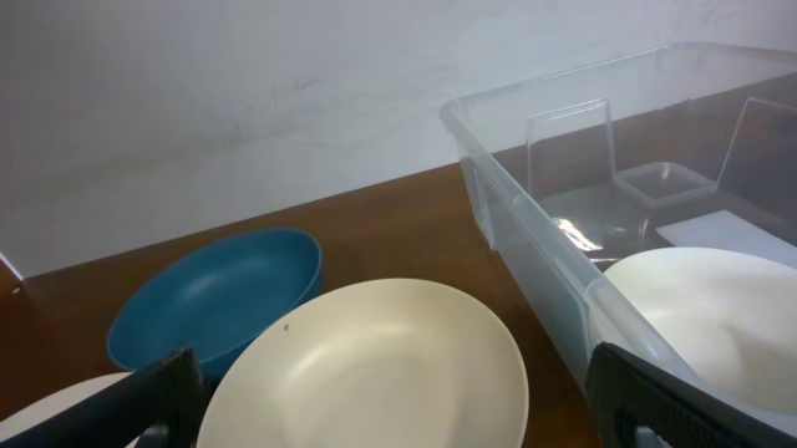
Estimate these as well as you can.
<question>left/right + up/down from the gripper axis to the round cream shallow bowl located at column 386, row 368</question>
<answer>left: 1.0 centimeters, then down: 16.5 centimeters</answer>
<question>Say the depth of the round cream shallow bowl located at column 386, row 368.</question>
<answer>31.2 centimeters</answer>
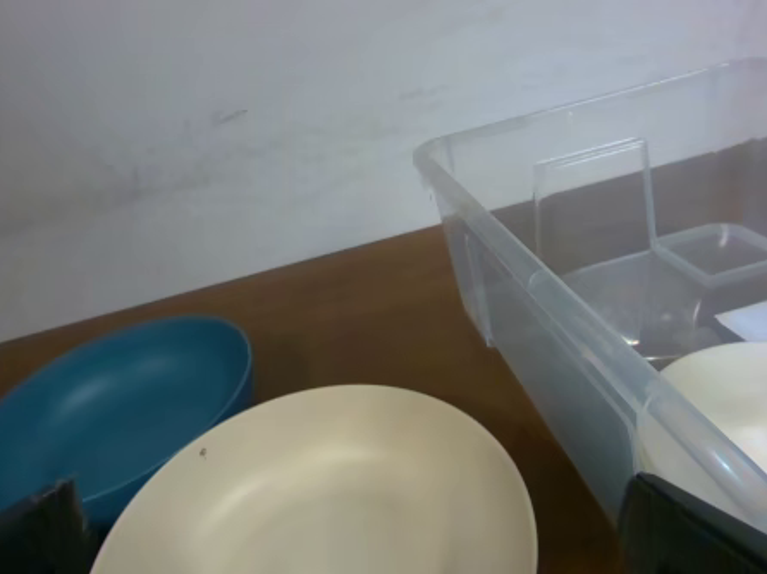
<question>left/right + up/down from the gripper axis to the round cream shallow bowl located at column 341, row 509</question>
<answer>left: 1.0 centimeters, then down: 16.6 centimeters</answer>
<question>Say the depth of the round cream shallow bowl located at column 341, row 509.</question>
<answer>31.3 centimeters</answer>
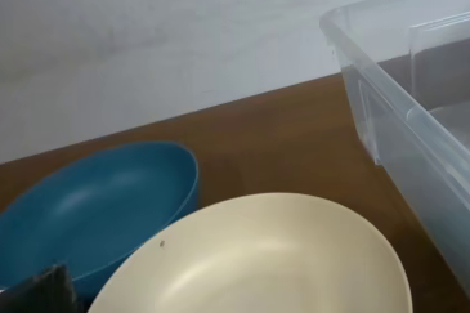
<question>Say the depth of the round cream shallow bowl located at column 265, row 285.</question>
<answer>31.3 centimeters</answer>
